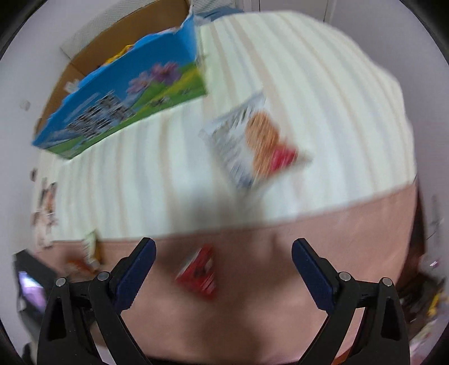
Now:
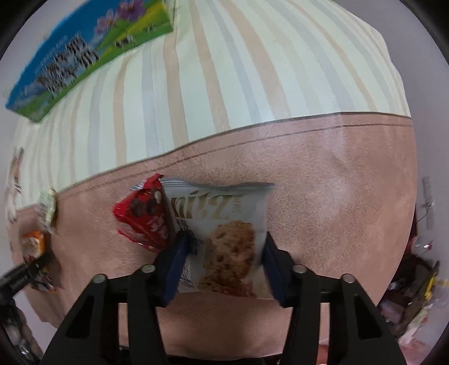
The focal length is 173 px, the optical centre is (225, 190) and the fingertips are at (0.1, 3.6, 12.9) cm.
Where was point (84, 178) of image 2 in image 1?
[138, 236]
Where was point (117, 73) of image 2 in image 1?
[158, 136]
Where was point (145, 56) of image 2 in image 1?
[185, 124]
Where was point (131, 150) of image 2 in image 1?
[184, 223]
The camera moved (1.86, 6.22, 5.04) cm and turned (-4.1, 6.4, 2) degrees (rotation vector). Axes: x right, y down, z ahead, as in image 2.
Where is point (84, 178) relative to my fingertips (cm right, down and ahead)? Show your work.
In image 1: (138, 236)
Lens distortion: too large to triangulate
Depth ≈ 14.1 cm
Right of the camera ≈ -15.2 cm
Down from the camera ≈ -1.4 cm
Offset = (right, down, depth) − fingertips = (-15.2, -1.4, 14.1) − (0.1, 3.6, 12.9) = (-15.3, -5.0, 1.2) cm
Would the fingertips close on that exact spot? no
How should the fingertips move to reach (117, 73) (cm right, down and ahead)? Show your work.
In image 1: (158, 136)
Lens distortion: too large to triangulate
Depth ≈ 14.5 cm
Right of the camera ≈ -13.3 cm
Down from the camera ≈ -14.5 cm
Offset = (right, down, depth) − fingertips = (-13.3, -14.5, 14.5) − (0.1, 3.6, 12.9) = (-13.4, -18.1, 1.6) cm
Would the fingertips close on that exact spot? no
